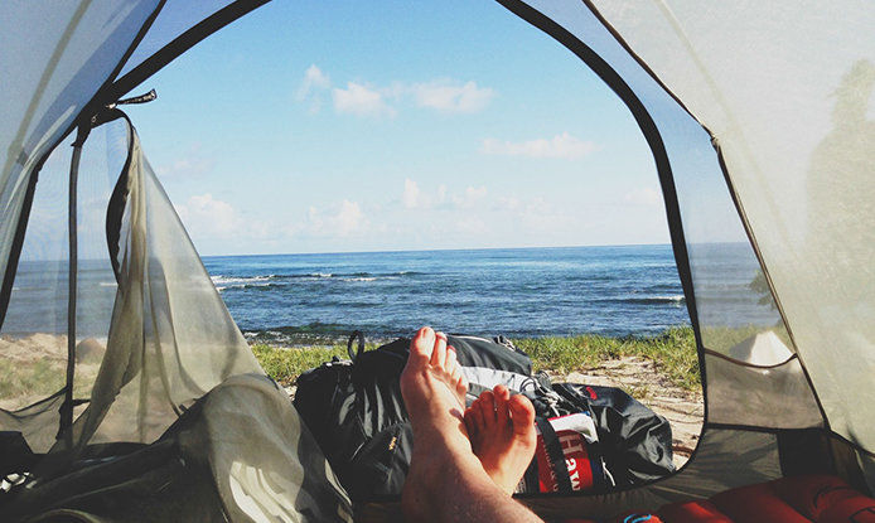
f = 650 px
Measured from the camera, the closer of the backpack at pixel (385, 430) and the surface at (845, 367) is the surface at (845, 367).
Of the surface at (208, 440) and the surface at (168, 280), the one nearer the lens is the surface at (208, 440).
The distance between the lens and the surface at (107, 378) is 99.4 cm.
